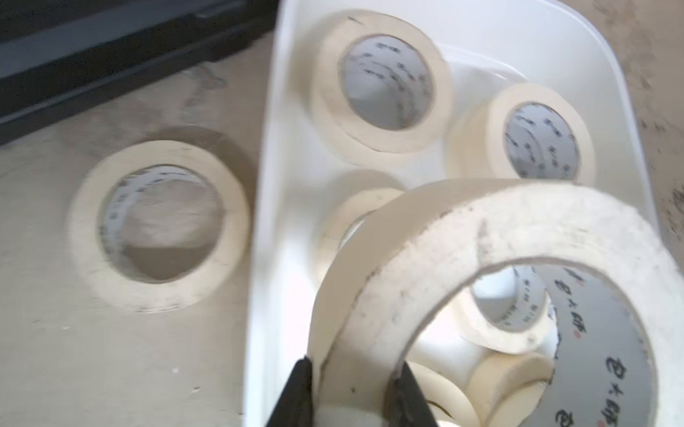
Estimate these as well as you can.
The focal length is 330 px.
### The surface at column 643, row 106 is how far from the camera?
The camera is separated from the surface at column 643, row 106 by 43.3 centimeters.

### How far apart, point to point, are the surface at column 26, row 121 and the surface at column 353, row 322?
A straight line from the surface at column 26, row 121 to the surface at column 353, row 322 would be 28.9 centimeters long.

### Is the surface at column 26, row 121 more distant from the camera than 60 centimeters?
No.

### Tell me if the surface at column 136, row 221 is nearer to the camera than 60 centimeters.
Yes.

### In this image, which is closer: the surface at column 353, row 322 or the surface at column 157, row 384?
Between the surface at column 353, row 322 and the surface at column 157, row 384, the one more in the foreground is the surface at column 353, row 322.

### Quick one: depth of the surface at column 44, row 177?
Seen from the camera, the surface at column 44, row 177 lies at a depth of 26.2 centimeters.

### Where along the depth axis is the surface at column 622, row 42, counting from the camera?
The camera is separated from the surface at column 622, row 42 by 44.7 centimeters.

